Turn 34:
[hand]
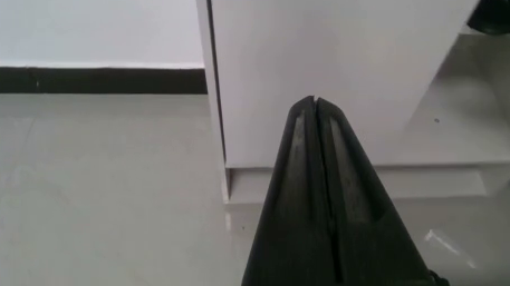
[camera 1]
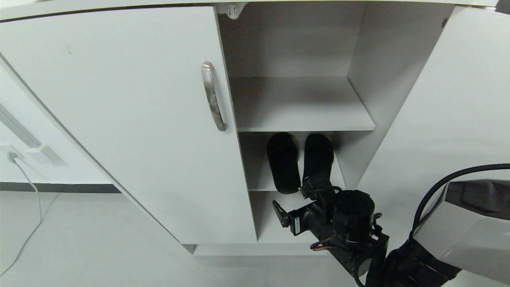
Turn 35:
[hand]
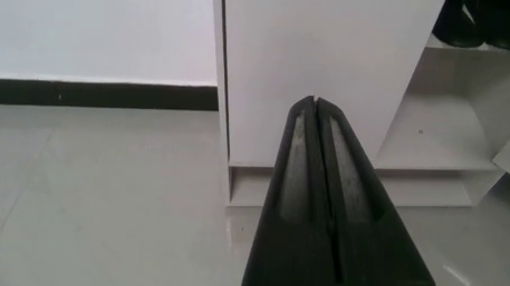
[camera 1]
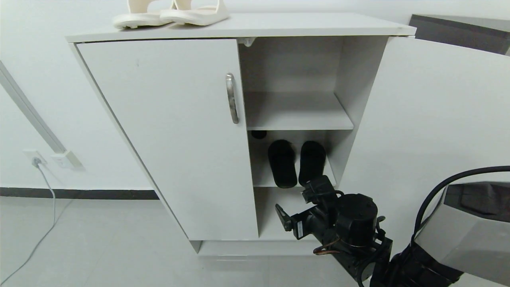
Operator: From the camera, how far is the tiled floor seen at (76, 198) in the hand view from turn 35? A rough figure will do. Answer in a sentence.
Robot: The photo places the tiled floor seen at (76, 198) in the hand view from turn 35 at a depth of 76 centimetres.
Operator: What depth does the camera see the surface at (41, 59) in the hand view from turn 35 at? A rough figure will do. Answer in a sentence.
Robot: The distance from the camera to the surface at (41, 59) in the hand view from turn 35 is 82 centimetres.
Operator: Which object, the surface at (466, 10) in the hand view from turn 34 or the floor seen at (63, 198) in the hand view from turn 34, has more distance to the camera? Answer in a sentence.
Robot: Between the surface at (466, 10) in the hand view from turn 34 and the floor seen at (63, 198) in the hand view from turn 34, the more distant from the lens is the floor seen at (63, 198) in the hand view from turn 34.
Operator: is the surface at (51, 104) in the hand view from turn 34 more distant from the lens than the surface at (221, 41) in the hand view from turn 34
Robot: Yes.
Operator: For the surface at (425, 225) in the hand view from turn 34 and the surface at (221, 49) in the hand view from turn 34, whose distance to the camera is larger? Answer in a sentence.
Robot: Between the surface at (425, 225) in the hand view from turn 34 and the surface at (221, 49) in the hand view from turn 34, the greater distance from the camera belongs to the surface at (425, 225) in the hand view from turn 34.
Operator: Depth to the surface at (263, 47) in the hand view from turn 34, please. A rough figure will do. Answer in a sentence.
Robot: By my estimate, the surface at (263, 47) in the hand view from turn 34 is 38 centimetres from the camera.
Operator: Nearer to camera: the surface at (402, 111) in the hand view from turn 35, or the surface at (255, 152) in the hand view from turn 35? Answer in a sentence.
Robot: From the camera's viewpoint, the closer of the surface at (402, 111) in the hand view from turn 35 and the surface at (255, 152) in the hand view from turn 35 is the surface at (255, 152) in the hand view from turn 35.
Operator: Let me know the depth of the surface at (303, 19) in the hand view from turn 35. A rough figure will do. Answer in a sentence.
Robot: The distance from the camera to the surface at (303, 19) in the hand view from turn 35 is 43 centimetres.
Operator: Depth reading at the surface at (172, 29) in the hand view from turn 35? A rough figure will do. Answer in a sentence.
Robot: Relative to the camera, the surface at (172, 29) in the hand view from turn 35 sits at a depth of 76 centimetres.
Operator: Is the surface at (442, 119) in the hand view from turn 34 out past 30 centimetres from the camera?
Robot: Yes.
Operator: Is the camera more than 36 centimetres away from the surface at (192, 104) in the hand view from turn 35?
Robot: Yes.
